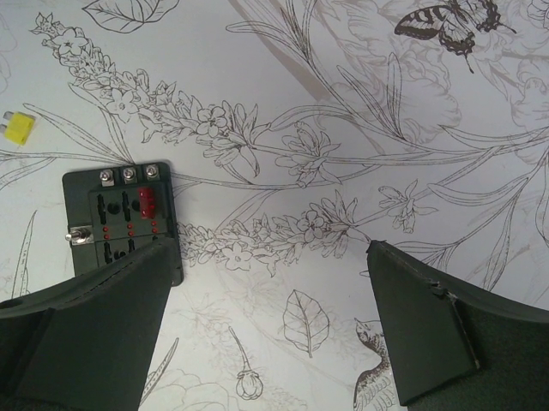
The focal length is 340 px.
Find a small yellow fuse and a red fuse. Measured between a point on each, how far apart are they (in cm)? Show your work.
Small yellow fuse: at (18, 128), depth ≈ 22.2 cm
Red fuse: at (147, 207), depth ≈ 20.5 cm
Offset across the image ≈ 10.8 cm
Depth offset = 22.2 − 20.5 = 1.7 cm
Straight-line distance = √(offset across the image² + depth offset²) = √(10.8² + 1.7²) = 10.9 cm
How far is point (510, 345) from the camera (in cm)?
6.1
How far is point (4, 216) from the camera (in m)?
0.225
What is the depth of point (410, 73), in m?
0.244
